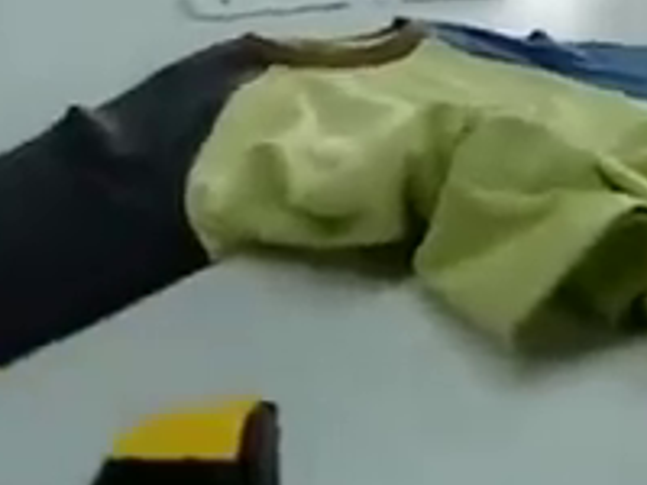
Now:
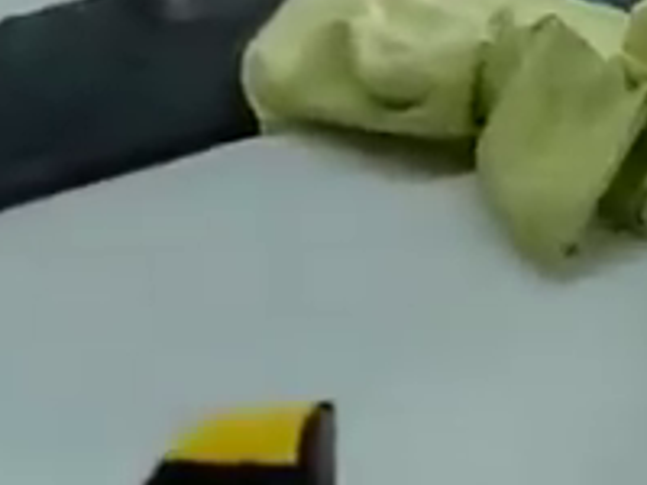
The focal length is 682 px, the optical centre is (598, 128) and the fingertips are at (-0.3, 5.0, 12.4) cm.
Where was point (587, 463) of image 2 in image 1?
out of view
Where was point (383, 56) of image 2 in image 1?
[316, 173]
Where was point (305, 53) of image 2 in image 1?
[241, 180]
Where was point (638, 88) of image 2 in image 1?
[579, 163]
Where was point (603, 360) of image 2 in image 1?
[573, 446]
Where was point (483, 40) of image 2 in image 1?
[406, 148]
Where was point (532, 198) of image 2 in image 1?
[485, 296]
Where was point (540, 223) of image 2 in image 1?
[496, 320]
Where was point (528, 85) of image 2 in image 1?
[466, 180]
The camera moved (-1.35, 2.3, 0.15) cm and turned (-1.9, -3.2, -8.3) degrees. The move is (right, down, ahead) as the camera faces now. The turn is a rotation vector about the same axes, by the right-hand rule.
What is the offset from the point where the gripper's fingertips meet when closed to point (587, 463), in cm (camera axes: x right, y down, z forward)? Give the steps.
Same point in image 1: out of view, so can't triangulate
Depth ≈ 17.8 cm
Right of the camera ≈ -0.3 cm
Down from the camera ≈ 9.6 cm
Offset = (right, down, depth) − fingertips = (-0.3, 9.6, 17.8) − (-0.3, 5.0, 12.4) = (0.0, 4.6, 5.4) cm
Between the fingers? no
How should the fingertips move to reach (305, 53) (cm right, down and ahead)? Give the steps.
Same point in image 1: (241, 180)
Lens distortion: too large to triangulate
Depth ≈ 26.2 cm
Right of the camera ≈ -12.1 cm
Down from the camera ≈ -3.1 cm
Offset = (right, down, depth) − fingertips = (-12.1, -3.1, 26.2) − (-0.3, 5.0, 12.4) = (-11.8, -8.1, 13.8) cm
Between the fingers? no
